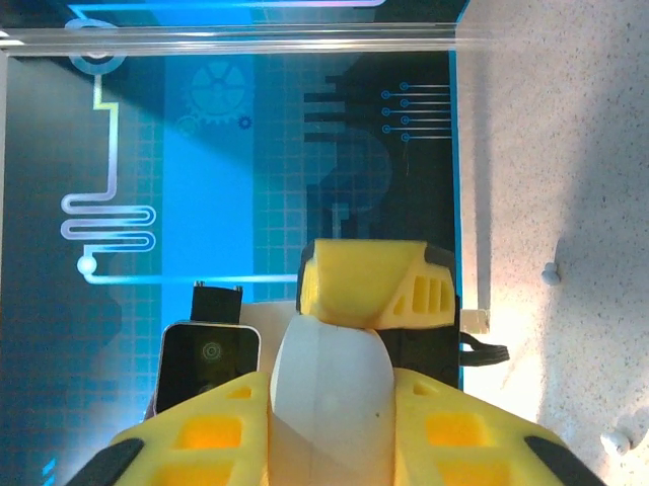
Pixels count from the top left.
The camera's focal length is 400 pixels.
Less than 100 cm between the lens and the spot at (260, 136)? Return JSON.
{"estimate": true}
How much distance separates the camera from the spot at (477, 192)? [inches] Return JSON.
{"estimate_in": 26.1}
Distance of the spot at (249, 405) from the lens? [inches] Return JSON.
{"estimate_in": 2.9}
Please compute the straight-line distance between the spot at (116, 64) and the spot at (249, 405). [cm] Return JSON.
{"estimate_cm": 97.9}
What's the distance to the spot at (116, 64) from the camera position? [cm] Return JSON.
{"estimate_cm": 84.3}
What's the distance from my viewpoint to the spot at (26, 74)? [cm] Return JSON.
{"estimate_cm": 84.2}
